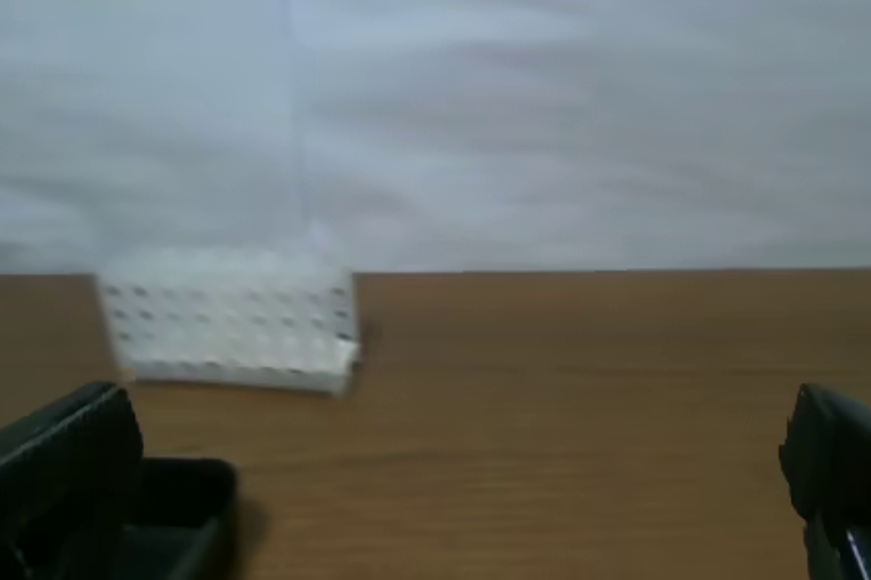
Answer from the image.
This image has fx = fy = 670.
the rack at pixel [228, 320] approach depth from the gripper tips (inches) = 12.5
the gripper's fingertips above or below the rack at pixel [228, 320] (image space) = below
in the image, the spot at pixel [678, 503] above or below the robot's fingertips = below
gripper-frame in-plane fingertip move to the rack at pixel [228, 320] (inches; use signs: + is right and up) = (-6.9, -8.8)
